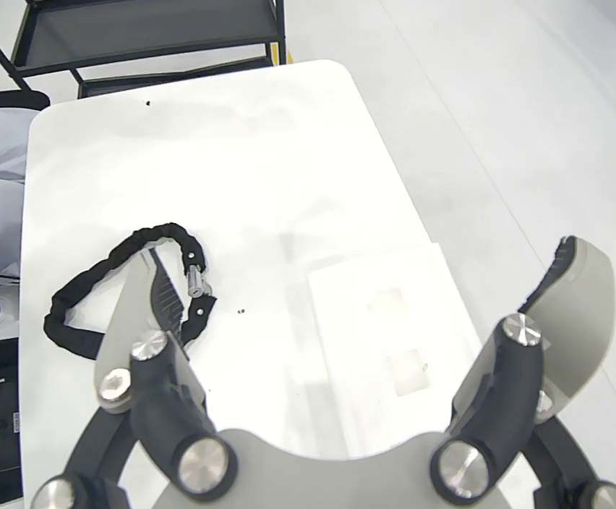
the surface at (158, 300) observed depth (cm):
11.0
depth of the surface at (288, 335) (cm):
48.7
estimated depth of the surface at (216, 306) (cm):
50.3
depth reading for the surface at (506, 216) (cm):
128.4
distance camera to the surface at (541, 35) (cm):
179.2
